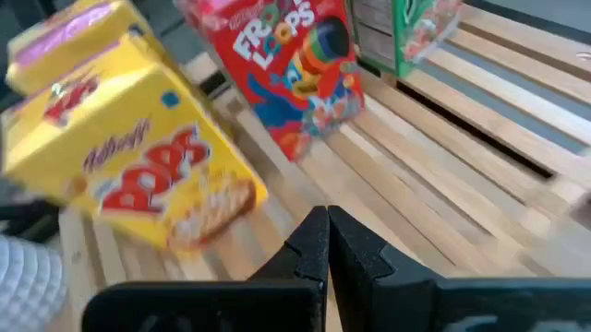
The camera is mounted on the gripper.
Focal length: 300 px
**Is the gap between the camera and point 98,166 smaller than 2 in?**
no

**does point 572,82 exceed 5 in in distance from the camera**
yes

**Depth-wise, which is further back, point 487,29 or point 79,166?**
point 487,29

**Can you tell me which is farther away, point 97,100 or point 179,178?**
point 179,178

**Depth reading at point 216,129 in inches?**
6.0

